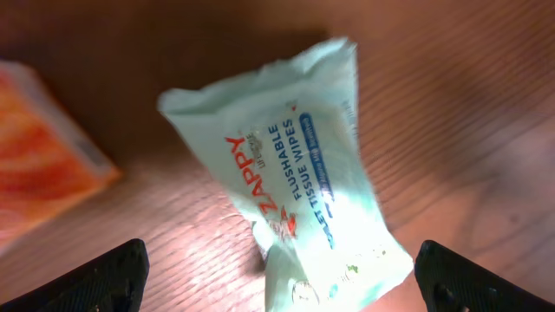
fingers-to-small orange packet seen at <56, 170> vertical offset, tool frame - Up by 1.0 inches
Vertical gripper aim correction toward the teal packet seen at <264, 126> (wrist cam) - Up
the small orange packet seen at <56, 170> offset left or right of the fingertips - Left by 3.0 inches
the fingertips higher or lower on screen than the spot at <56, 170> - Lower
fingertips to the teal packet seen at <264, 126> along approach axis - 1.0 inches
